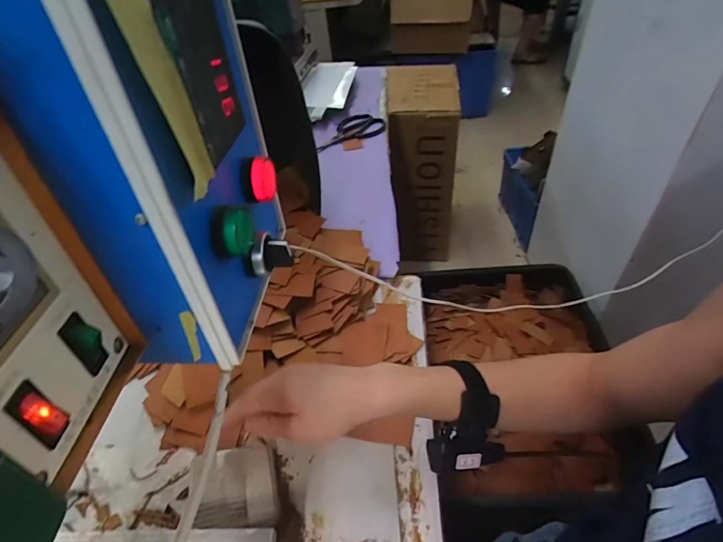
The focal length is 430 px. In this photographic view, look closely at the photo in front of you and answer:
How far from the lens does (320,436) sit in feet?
1.244

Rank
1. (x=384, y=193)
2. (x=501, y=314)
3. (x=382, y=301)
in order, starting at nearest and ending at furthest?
(x=382, y=301) → (x=384, y=193) → (x=501, y=314)

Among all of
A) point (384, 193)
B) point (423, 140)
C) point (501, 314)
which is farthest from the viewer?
point (423, 140)

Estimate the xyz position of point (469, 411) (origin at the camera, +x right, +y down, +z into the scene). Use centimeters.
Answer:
(10.0, 13.0, 40.0)

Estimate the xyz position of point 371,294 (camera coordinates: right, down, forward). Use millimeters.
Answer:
(14, 32, 589)

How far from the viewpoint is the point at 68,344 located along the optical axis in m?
0.190

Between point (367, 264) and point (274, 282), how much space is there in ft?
0.431

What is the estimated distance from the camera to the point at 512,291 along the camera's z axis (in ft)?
3.868

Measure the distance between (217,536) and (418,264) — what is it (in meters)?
1.484

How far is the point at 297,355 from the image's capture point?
52.8cm

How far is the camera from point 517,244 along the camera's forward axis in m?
1.763

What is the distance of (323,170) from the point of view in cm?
85.9

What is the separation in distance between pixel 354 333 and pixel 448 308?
27.23 inches

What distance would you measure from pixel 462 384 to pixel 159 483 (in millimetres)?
325

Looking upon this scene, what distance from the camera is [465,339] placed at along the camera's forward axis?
3.560 ft

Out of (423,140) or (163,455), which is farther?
(423,140)

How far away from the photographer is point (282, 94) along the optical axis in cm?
54.3

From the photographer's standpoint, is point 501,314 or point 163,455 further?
point 501,314

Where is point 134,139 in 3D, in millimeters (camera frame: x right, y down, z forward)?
(-83, -48, 157)

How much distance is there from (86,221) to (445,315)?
1.049 meters

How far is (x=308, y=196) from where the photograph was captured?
657mm

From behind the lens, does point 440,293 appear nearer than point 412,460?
No

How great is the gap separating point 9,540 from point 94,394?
7.5 centimetres
